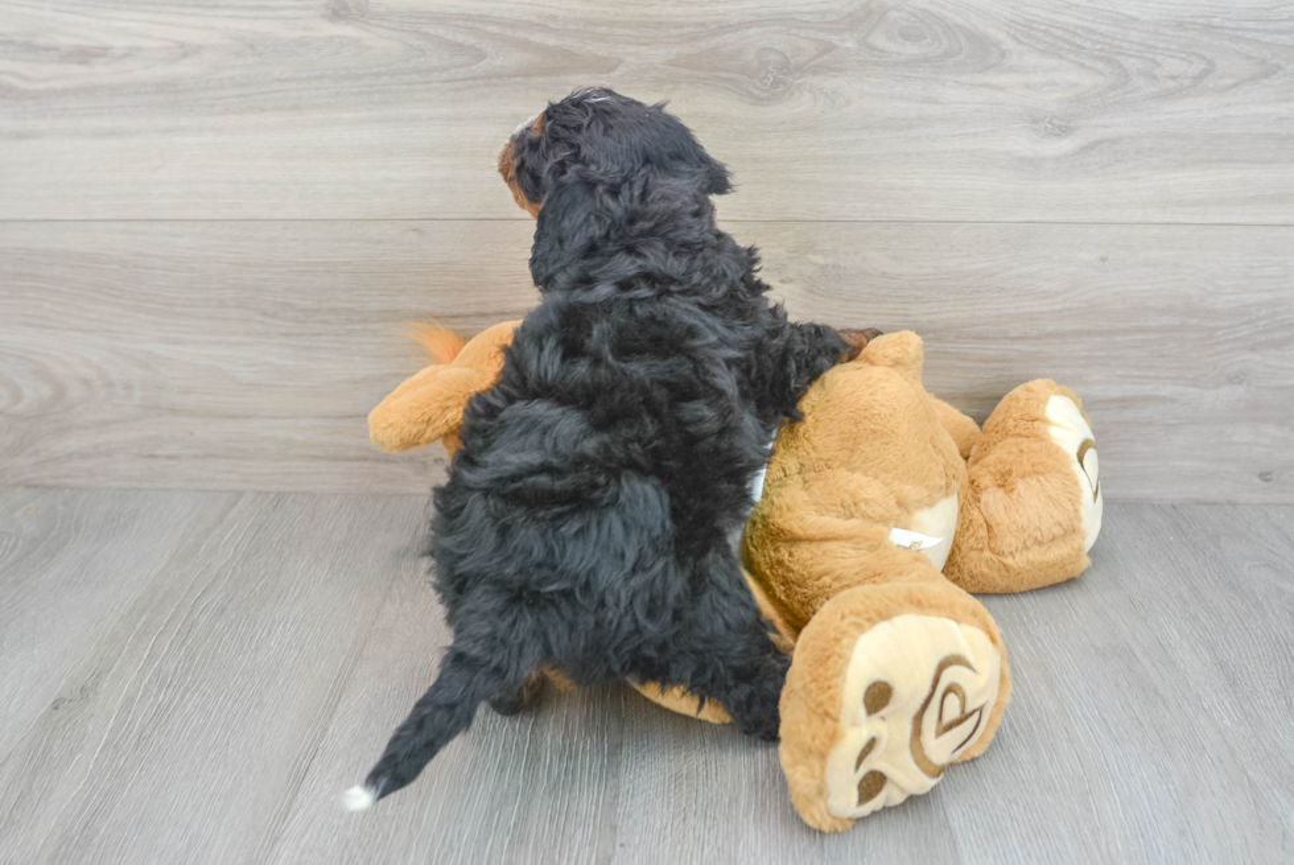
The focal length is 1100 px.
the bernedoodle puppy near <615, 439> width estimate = 0.16 meters
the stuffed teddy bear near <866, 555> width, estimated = 0.29 meters
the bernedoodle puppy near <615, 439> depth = 0.59 meters
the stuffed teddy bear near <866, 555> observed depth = 0.65 meters
